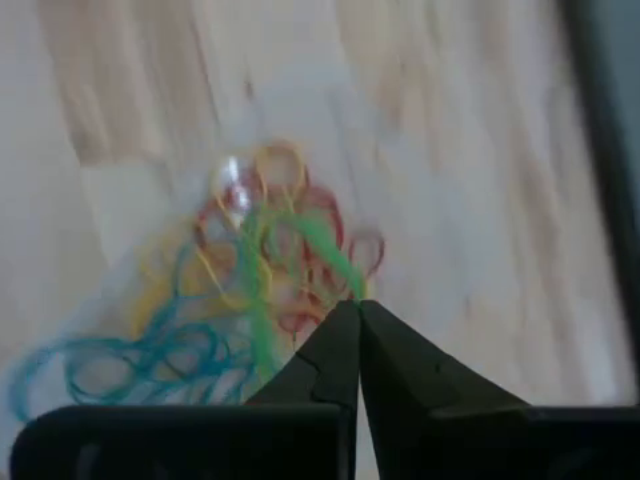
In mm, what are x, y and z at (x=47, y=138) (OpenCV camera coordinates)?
(-141, -53, 221)

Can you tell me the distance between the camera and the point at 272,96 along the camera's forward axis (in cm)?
27.3

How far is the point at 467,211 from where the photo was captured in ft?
1.086

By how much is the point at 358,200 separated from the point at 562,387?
0.798ft

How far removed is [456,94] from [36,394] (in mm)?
334

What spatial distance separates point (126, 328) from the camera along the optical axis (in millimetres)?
230

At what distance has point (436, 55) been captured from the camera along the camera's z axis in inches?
12.93

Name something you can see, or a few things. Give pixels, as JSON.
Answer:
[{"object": "green rubber band", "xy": [290, 247]}, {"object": "bands", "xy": [175, 352]}]

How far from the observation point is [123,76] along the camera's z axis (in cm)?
23.8

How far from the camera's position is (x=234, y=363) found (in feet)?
0.825

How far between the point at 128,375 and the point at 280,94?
188 millimetres

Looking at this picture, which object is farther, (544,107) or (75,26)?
(544,107)

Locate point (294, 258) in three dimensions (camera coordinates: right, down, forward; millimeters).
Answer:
(-16, 11, 264)

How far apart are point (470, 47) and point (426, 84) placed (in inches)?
2.27

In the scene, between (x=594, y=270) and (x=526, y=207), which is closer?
(x=526, y=207)

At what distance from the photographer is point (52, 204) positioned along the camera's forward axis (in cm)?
22.0

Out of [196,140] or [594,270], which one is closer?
[196,140]

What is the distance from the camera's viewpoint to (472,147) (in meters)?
0.337
